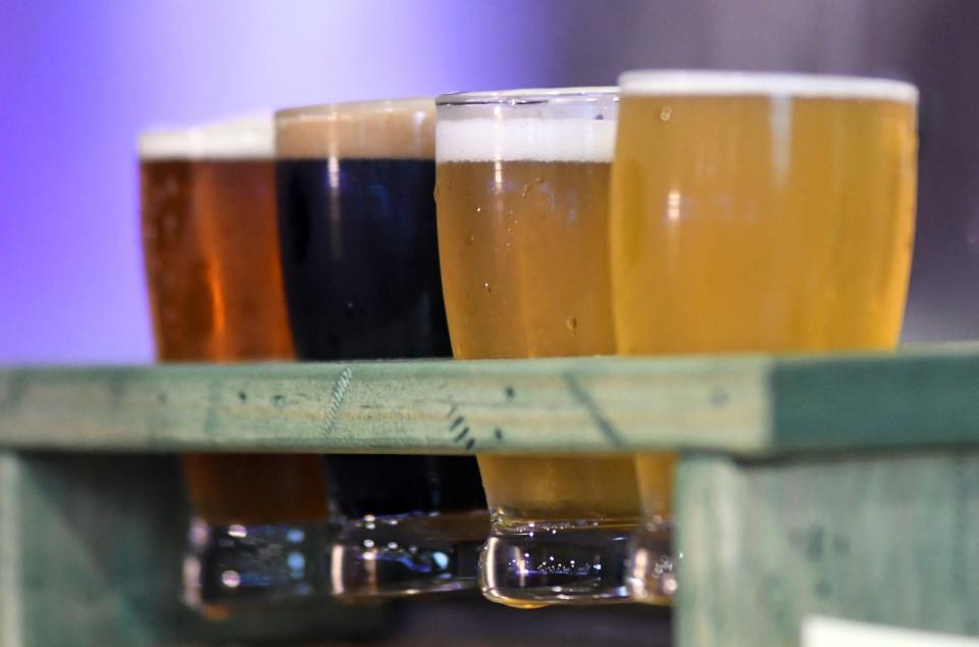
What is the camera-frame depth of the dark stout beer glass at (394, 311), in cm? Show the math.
Edges: (347, 104), (410, 594)
Physical span across the line of sight ≈ 10.5 cm
Span in pixels = √((410 - 347)² + (594 - 104)²) = 494 px
Focal length ≈ 5750 px
Depth = focal length × physical span / span in pixels = 5750 × 10.5 / 494 = 122.2 cm
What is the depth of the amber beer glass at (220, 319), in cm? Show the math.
Edges: (201, 124), (261, 589)
Physical span across the line of sight ≈ 10.5 cm
Span in pixels = √((261 - 201)² + (589 - 124)²) = 469 px
Depth = focal length × physical span / span in pixels = 5750 × 10.5 / 469 = 128.7 cm
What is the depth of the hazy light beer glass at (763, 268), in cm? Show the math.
Edges: (663, 70), (663, 604)
Physical span across the line of sight ≈ 10.4 cm
Span in pixels = 604 - 70 = 534 px
Depth = focal length × physical span / span in pixels = 5750 × 10.4 / 534 = 112.0 cm
